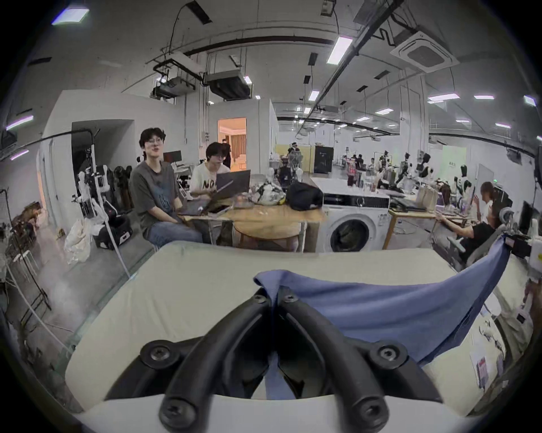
Operator: What is the depth value of point [150, 191]? A rough figure will do.
Robot: 980 millimetres
Operator: How far is point [240, 193] from me, looking through this camera? A rough figure will do.
Robot: 1250 millimetres
Operator: How far is point [154, 317] from me, looking through this camera? A rough figure will do.
Robot: 429 millimetres
Operator: Could you estimate how much farther point [328, 106] is from the camera than point [143, 150]? A rough figure will do.
Robot: 5566 millimetres
Operator: Give me the range from the camera to point [177, 281]. A rough figure will do.
Robot: 635 millimetres
Operator: Straight-line distance, point [318, 161] to point [240, 193]? A rough figure will do.
Robot: 6663 millimetres
Operator: Estimate the distance between the camera and point [318, 161]. A rough figure will do.
Robot: 6978 millimetres
Operator: Point [154, 317] is how far from point [150, 191]? A rough figure will do.
Robot: 925 millimetres
